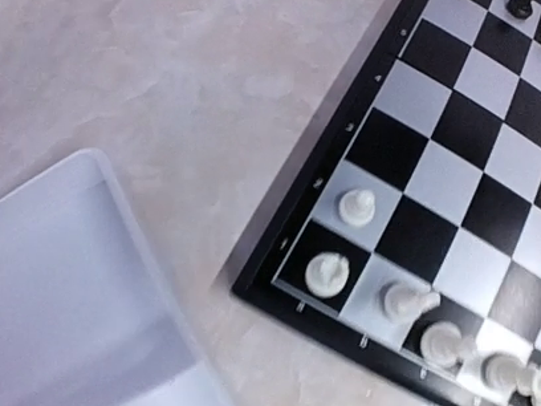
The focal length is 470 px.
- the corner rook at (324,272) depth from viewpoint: 19.5 cm.
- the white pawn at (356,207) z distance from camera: 20.2 cm.
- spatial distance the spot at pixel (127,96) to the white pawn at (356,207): 13.1 cm.
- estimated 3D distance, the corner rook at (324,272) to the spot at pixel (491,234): 8.4 cm.
